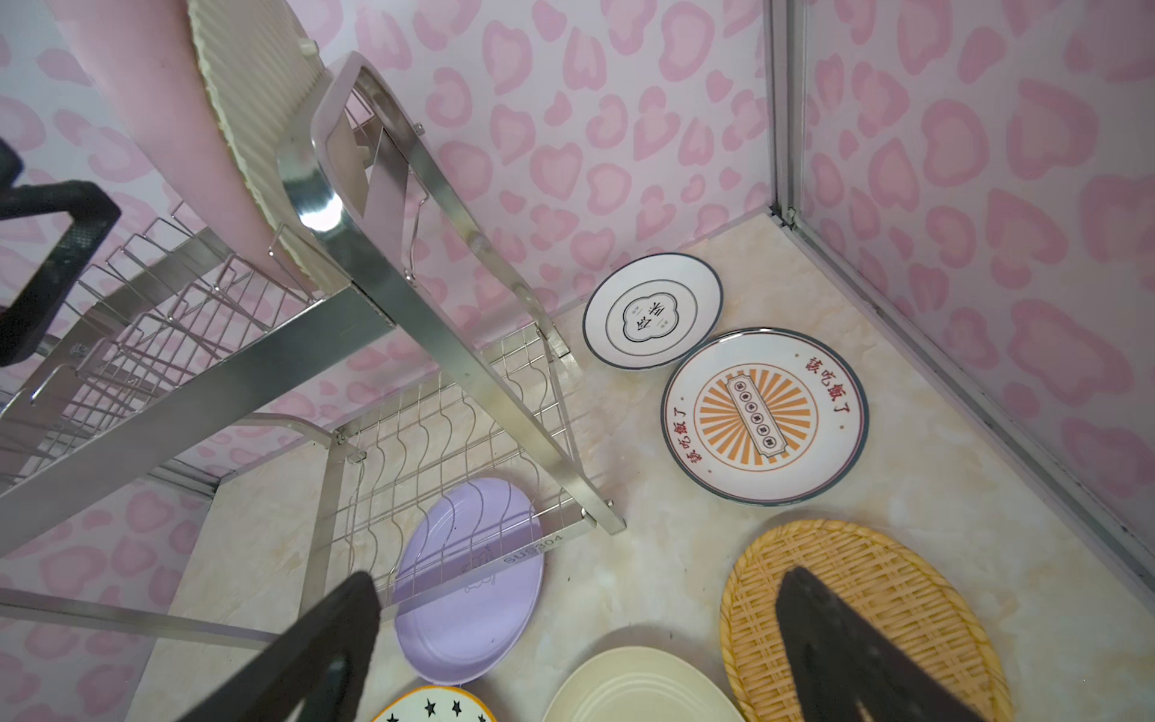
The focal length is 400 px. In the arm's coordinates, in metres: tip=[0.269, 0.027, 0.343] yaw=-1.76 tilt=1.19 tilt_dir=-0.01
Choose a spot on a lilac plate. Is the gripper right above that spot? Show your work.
Lilac plate: pixel (455, 635)
Spot straight below the gripper: (732, 674)
Gap right in the picture ≈ -0.285 m
Gap up in the picture ≈ 0.041 m
Picture right, in the arm's axes = (cos(yaw), sin(yaw)) = (cos(-1.76), sin(-1.76)) = (-0.188, -0.982)
Picture up, in the arm's axes = (-sin(yaw), cos(yaw)) = (0.982, -0.188)
Move = gap right × picture right + gap up × picture up = -0.285 × (-0.188, -0.982) + 0.041 × (0.982, -0.188) = (0.094, 0.272) m
Target = tip + move = (0.269, 0.027) + (0.094, 0.272) = (0.363, 0.299) m
Length of the move = √(0.094² + 0.272²) = 0.288 m
Lined up (within 0.02 m)? 0.288 ≥ 0.02, so no
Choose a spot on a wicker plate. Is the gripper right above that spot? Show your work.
Wicker plate: pixel (884, 580)
Spot straight below the gripper: (732, 674)
Gap right in the picture ≈ 0.128 m
Gap up in the picture ≈ 0.053 m
Picture right, in the arm's axes = (cos(yaw), sin(yaw)) = (cos(-1.76), sin(-1.76)) = (-0.188, -0.982)
Picture up, in the arm's axes = (-sin(yaw), cos(yaw)) = (0.982, -0.188)
Move = gap right × picture right + gap up × picture up = 0.128 × (-0.188, -0.982) + 0.053 × (0.982, -0.188) = (0.028, -0.136) m
Target = tip + move = (0.269, 0.027) + (0.028, -0.136) = (0.297, -0.109) m
Length of the move = √(0.028² + (-0.136)²) = 0.139 m
Lined up (within 0.02 m)? 0.139 ≥ 0.02, so no
